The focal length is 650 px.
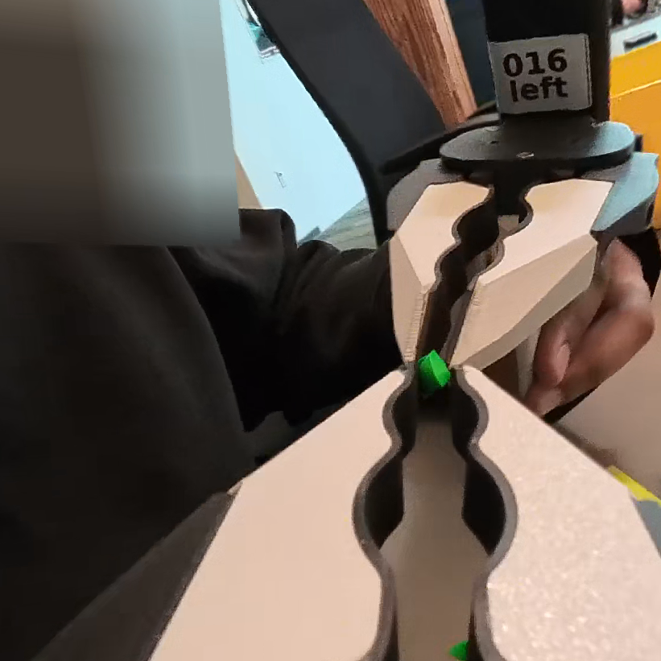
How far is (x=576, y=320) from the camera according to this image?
0.666ft

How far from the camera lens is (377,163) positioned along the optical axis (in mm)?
1320

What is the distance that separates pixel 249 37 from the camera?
4.744 meters

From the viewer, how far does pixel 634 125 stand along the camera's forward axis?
1.443ft

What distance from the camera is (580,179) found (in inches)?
8.48
